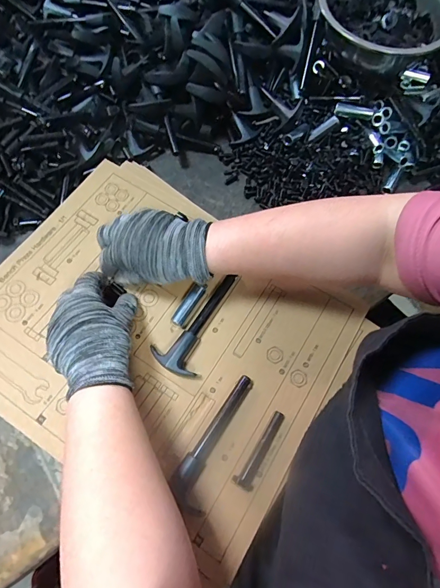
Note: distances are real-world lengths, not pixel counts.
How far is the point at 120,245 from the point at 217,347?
0.477 ft

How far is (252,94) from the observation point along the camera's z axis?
485mm

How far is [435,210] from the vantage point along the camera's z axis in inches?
10.21

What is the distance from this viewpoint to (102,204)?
45.4 cm

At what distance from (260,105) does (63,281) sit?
346mm

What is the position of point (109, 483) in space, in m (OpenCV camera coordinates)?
(-0.074, 0.128, 0.251)

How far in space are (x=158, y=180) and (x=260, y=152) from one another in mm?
145

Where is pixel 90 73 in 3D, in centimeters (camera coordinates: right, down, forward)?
(-17.8, -30.6, 49.3)

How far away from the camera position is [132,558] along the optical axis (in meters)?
0.224

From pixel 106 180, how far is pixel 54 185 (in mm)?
75

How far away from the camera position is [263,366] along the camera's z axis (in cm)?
37.8

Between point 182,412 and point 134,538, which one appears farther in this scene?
point 182,412

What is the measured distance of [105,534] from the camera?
231mm

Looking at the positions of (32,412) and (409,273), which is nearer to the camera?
(409,273)

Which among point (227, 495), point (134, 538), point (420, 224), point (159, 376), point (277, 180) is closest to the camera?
point (134, 538)

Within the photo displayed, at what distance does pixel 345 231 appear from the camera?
295 mm

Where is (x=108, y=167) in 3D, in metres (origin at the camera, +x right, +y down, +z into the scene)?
(-0.146, -0.167, 0.473)

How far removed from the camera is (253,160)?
19.31 inches

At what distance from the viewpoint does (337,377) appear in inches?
14.59

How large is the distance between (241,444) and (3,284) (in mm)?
313

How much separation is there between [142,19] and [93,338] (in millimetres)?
538

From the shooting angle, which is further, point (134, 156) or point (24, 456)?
point (134, 156)

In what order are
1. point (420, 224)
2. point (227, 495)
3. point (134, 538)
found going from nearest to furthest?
point (134, 538), point (420, 224), point (227, 495)
